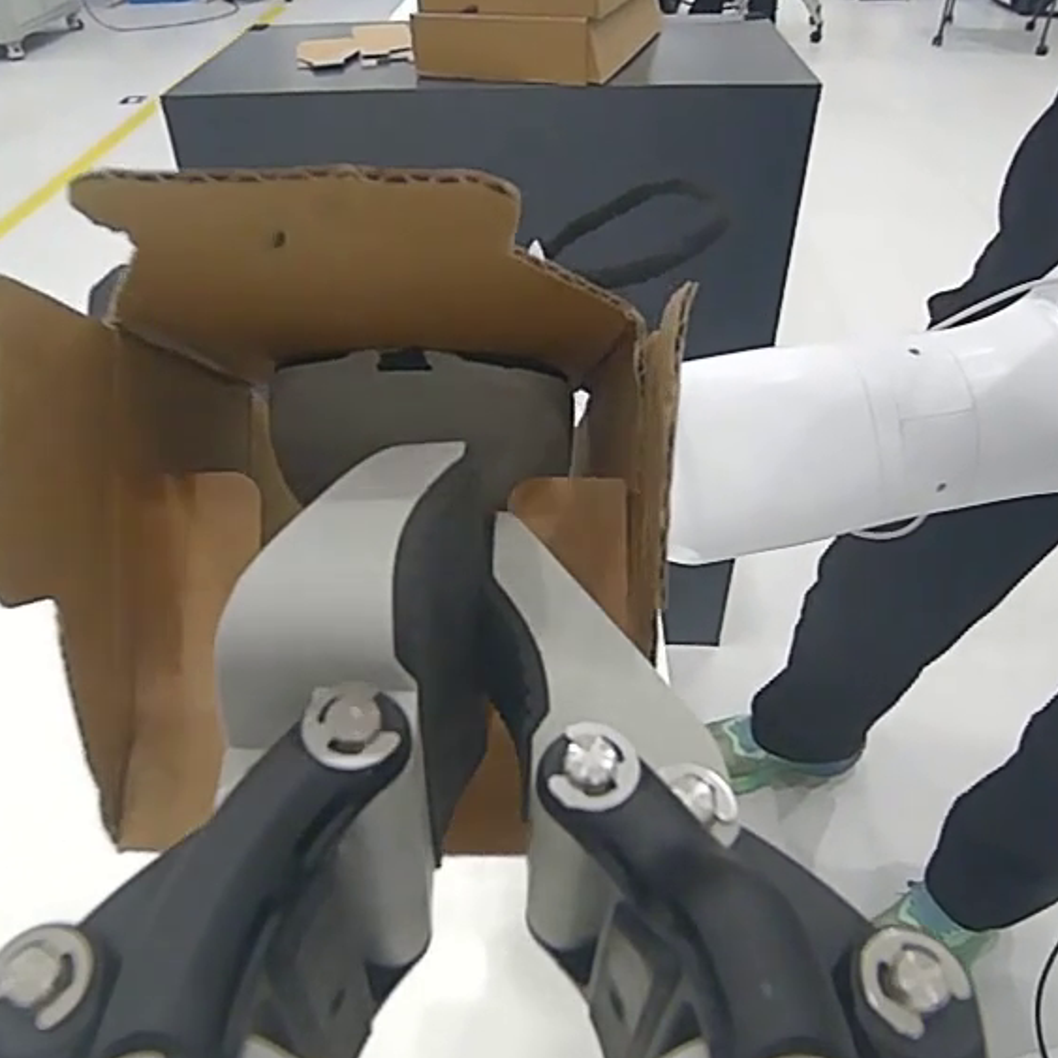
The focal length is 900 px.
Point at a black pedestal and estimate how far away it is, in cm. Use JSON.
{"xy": [718, 102], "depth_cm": 94.5}
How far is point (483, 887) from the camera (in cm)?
51.2
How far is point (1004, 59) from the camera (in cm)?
414.7
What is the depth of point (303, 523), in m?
0.111
